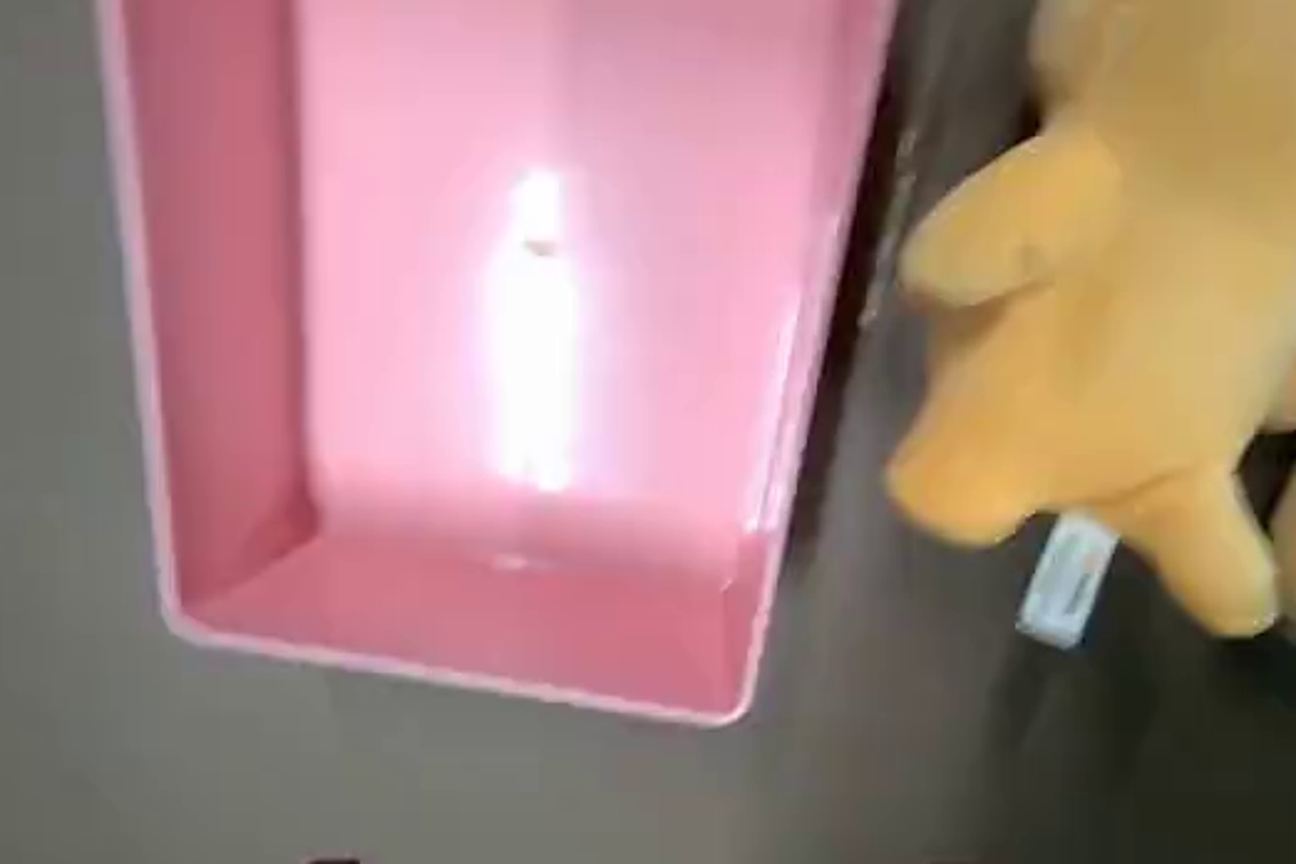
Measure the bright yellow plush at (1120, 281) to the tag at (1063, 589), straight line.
around 4.1 inches

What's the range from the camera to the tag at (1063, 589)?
around 13.4 inches

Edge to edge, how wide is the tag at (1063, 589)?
around 0.9 inches

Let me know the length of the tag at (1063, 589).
around 1.8 inches

